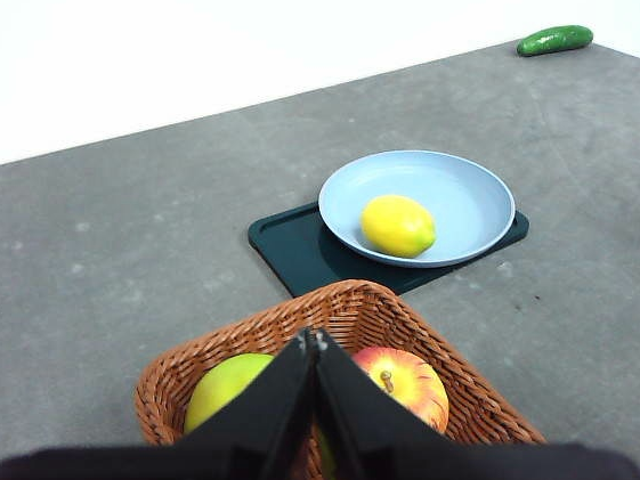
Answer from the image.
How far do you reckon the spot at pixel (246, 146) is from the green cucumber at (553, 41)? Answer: 63.0 centimetres
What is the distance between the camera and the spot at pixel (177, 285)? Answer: 49.4 centimetres
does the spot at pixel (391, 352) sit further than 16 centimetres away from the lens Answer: yes
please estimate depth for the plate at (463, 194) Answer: 59.9 centimetres
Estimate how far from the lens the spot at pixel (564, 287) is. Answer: 48.6 centimetres
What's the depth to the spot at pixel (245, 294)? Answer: 48.3 centimetres
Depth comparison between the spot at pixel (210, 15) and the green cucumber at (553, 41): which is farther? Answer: the green cucumber at (553, 41)
